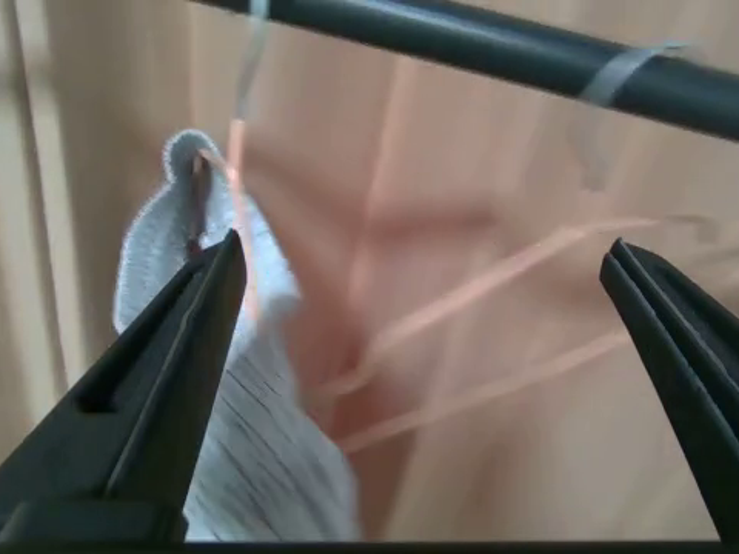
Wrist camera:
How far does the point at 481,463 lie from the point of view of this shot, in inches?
approximately 23.4 in
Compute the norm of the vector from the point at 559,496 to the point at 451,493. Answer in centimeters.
approximately 13.4 cm
